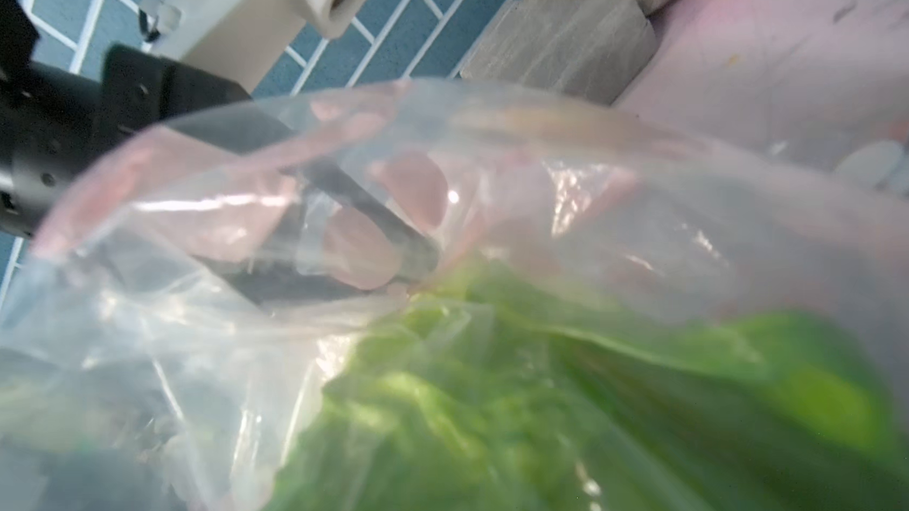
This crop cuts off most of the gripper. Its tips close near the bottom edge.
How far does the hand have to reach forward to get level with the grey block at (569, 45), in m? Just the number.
0.194
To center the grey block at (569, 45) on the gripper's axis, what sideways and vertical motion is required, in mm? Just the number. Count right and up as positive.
(89, 119)
